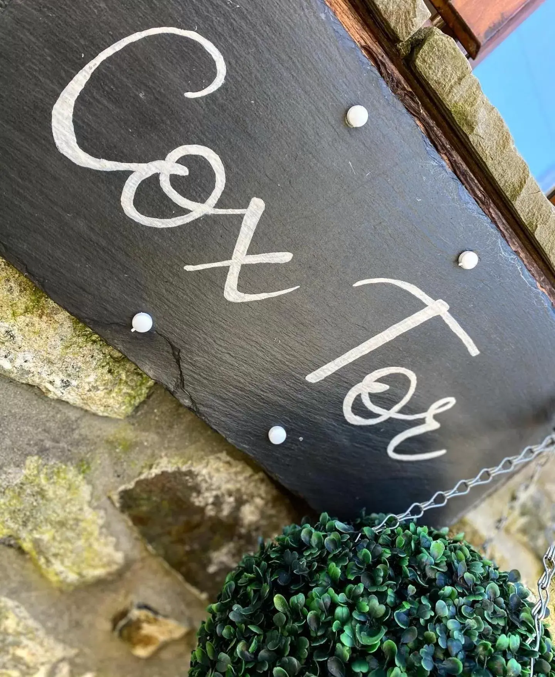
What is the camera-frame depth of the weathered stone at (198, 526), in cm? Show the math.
Edges: (119, 492), (216, 594)
Real size parallel to the image plane ≈ 11.6 cm
Apparent size = √((216 - 119)² + (594 - 492)²) = 141 px
Focal length ≈ 610 px
Depth = focal length × real size / apparent size = 610 × 11.6 / 141 = 50.2 cm
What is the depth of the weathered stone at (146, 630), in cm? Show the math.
Edges: (133, 654), (183, 624)
Real size parallel to the image plane ≈ 4.9 cm
Apparent size = √((183 - 133)² + (654 - 624)²) = 58 px
Depth = focal length × real size / apparent size = 610 × 4.9 / 58 = 51.5 cm
